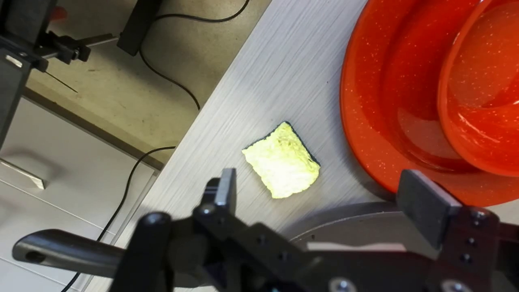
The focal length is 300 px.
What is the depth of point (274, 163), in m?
0.283
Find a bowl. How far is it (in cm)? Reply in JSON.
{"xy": [486, 81], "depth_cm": 25.8}
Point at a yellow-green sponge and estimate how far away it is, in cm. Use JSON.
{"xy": [283, 162], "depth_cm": 28.0}
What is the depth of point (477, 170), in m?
0.277
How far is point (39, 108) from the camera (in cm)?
114.6
